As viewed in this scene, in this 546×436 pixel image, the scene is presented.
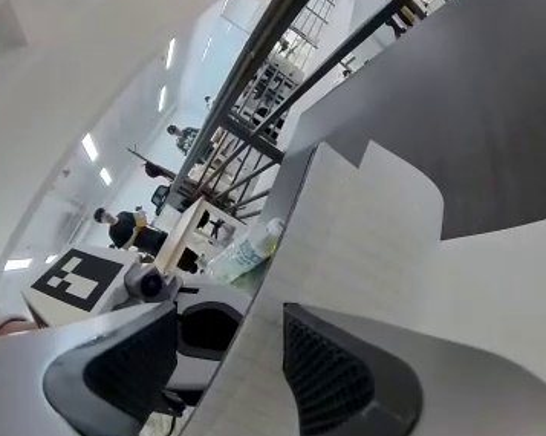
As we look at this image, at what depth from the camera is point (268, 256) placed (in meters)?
0.414

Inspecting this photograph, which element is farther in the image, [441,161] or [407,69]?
[407,69]

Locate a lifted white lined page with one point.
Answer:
[326,271]

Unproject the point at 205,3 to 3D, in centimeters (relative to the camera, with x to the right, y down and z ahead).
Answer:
(-96.5, -350.9, 277.3)

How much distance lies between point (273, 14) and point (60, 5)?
359.6 cm

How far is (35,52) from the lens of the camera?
1388 mm

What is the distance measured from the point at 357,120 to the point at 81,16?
12.184 feet

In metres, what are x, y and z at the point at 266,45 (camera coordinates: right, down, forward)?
(-0.001, -0.504, 0.577)

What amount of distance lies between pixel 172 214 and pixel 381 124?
2.501 metres

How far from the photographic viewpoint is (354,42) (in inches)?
20.27

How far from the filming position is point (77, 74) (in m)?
1.735

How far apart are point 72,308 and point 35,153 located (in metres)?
2.678

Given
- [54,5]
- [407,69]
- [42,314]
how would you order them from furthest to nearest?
1. [54,5]
2. [407,69]
3. [42,314]

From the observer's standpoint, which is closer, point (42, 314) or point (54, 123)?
point (42, 314)

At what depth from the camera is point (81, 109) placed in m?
1.787

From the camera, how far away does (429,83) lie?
28.1 centimetres

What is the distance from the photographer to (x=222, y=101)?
2.804 feet

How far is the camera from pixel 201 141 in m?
1.198
